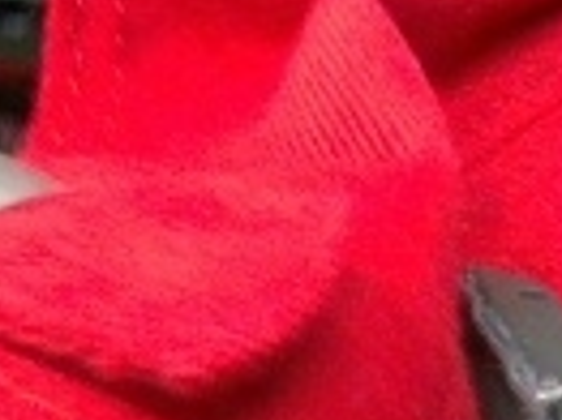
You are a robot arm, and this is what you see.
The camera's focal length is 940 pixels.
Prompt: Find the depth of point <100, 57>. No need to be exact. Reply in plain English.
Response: 12 cm.

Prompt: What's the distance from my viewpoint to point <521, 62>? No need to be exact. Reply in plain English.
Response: The depth is 14 cm.

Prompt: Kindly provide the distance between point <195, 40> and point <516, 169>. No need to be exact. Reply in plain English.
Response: Straight line: 5 cm.

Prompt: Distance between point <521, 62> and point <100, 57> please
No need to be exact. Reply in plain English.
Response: Around 6 cm.

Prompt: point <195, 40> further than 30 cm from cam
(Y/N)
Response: N

